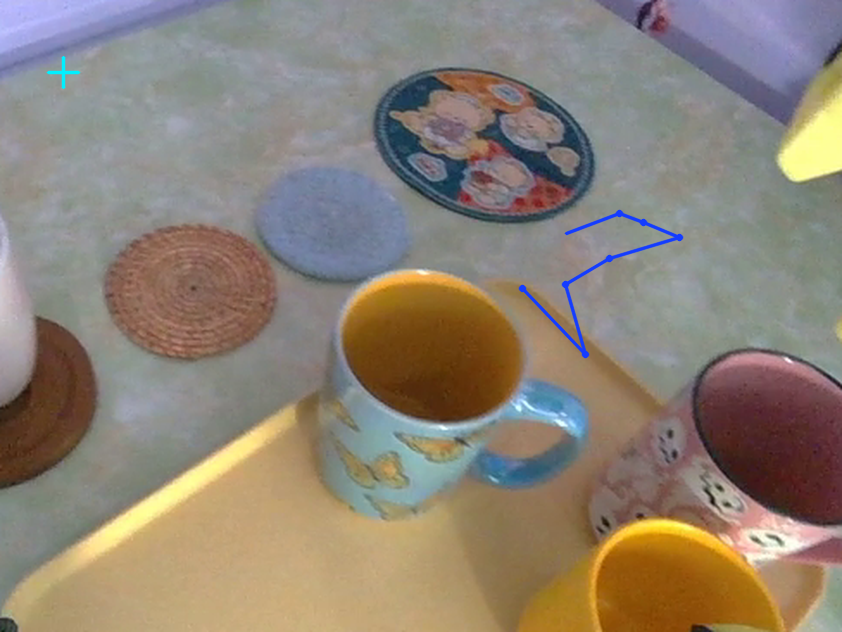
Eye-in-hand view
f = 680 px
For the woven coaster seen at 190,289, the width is 10.8 cm.
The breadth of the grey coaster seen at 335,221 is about 10.7 cm.
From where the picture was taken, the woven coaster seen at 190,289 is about 43.4 cm away.
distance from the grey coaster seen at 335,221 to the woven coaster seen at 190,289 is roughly 11.6 cm
